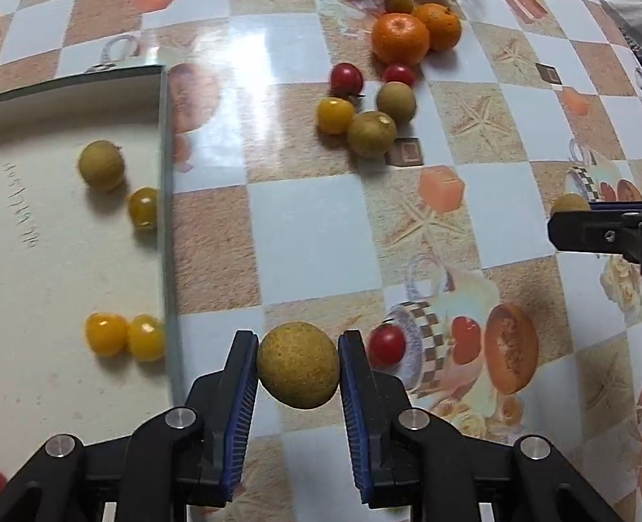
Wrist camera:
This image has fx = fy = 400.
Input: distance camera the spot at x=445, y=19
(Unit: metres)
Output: 0.229
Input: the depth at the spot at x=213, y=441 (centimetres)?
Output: 7.6
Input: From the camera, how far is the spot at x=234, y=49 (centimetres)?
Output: 23.2
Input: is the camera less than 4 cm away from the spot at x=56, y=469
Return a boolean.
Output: False
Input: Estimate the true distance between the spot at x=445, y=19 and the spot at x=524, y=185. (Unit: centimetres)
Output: 12.5
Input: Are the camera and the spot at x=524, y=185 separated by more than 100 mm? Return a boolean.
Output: True
